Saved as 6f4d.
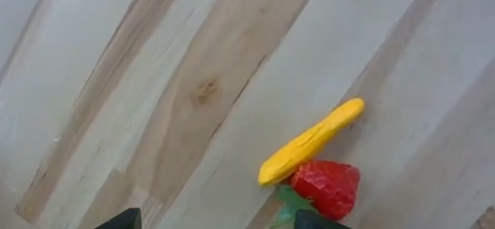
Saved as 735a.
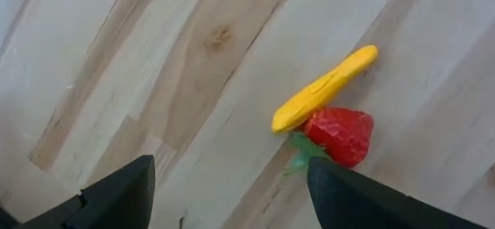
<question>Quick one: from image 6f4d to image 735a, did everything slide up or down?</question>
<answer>up</answer>
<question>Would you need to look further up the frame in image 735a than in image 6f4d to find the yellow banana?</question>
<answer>yes</answer>
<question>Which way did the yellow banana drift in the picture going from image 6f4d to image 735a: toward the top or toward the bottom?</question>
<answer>toward the top</answer>
